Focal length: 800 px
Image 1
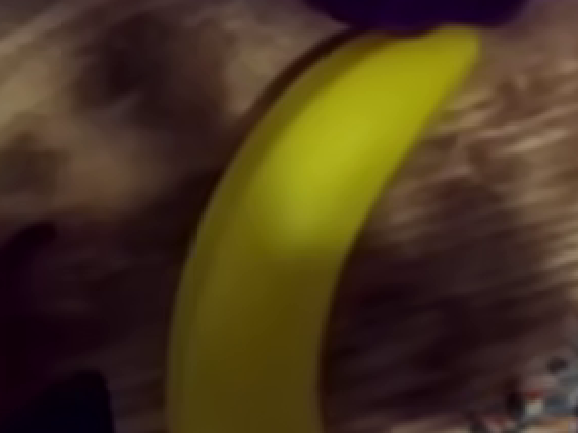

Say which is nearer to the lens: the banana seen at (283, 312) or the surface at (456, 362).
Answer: the banana seen at (283, 312)
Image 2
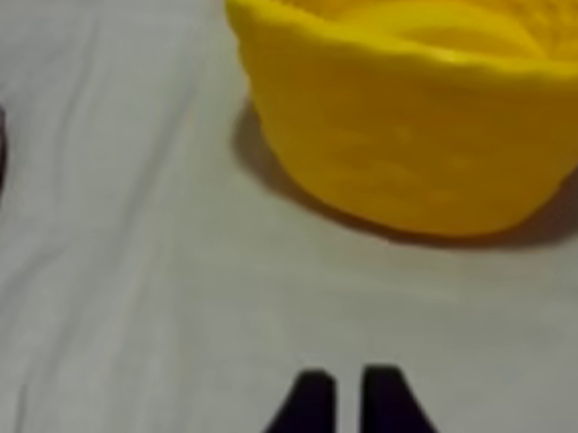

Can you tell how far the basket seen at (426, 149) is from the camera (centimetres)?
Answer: roughly 30.7 cm
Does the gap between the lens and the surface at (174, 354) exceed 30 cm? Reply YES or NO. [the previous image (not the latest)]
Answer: NO
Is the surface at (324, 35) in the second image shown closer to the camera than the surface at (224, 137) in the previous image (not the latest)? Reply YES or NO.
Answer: NO
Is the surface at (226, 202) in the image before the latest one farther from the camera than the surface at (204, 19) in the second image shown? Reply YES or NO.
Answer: NO
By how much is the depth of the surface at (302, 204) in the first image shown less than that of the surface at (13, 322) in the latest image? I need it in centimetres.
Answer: 17.5 cm
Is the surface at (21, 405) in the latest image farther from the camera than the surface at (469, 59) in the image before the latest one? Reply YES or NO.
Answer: YES
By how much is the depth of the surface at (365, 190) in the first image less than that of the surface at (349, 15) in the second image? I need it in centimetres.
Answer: 32.0 cm
